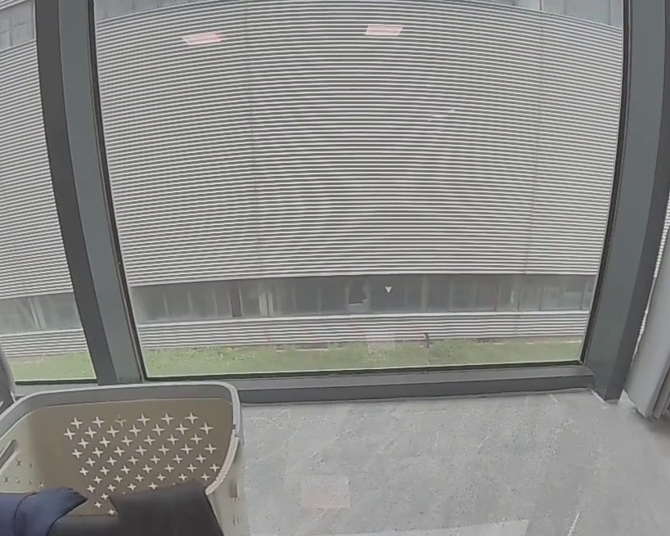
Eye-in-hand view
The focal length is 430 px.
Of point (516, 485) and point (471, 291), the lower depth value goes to point (516, 485).
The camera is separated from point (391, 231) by 115.1 centimeters.
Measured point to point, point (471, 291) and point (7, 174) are 135.6 centimeters apart.
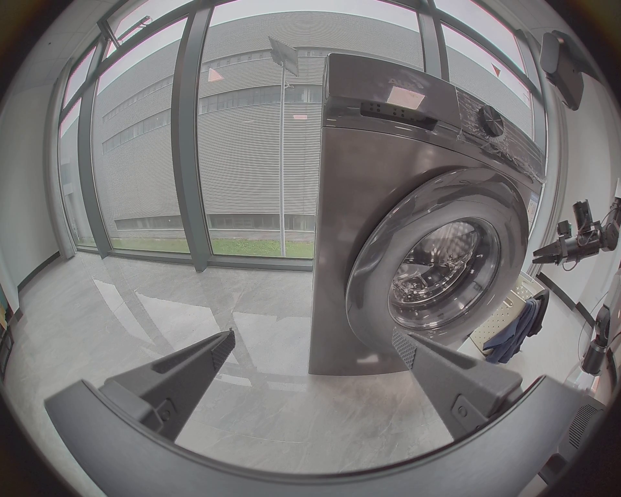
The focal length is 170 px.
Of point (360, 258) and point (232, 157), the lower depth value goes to point (360, 258).
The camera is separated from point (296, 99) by 72.7 centimeters.
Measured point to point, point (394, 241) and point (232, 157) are 101.5 centimeters apart.
